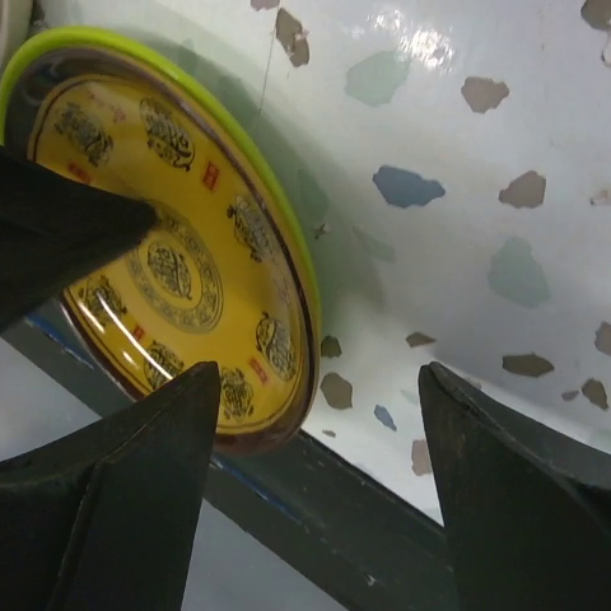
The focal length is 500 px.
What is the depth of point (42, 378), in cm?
33.7
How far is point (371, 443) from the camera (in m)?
0.198
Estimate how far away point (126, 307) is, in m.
0.215
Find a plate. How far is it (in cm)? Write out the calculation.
Pixel: (217, 287)
Endpoints: (89, 28), (251, 449)
Size in the image = √((251 − 89)² + (449 − 28)²) = 451 px
Real size ≈ 15.0 cm
Depth = focal length × real size / size in the image = 500 × 15.0 / 451 = 16.6 cm
